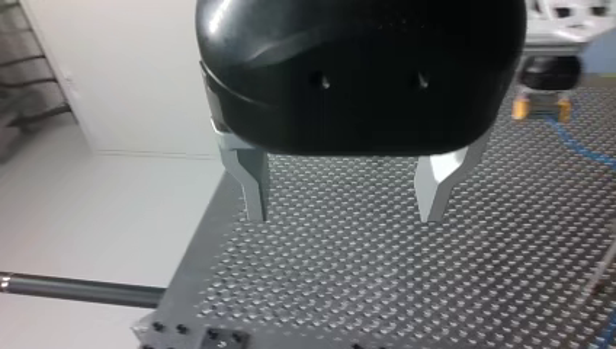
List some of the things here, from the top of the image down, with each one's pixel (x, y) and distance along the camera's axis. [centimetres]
black metal rack: [16, 98]; 215.0 cm
black metal pole: [22, 284]; 64.1 cm

